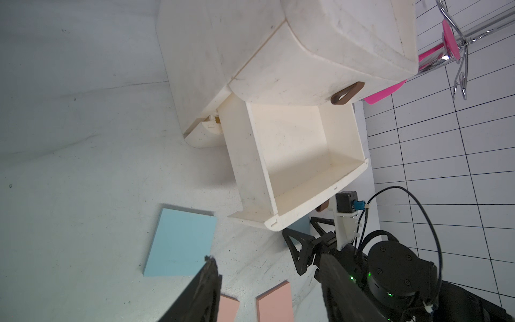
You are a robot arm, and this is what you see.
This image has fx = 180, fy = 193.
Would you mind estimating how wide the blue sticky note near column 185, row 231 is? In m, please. I'd estimate 0.078 m.
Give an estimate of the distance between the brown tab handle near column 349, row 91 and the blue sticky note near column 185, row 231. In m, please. They're about 0.277 m apart.
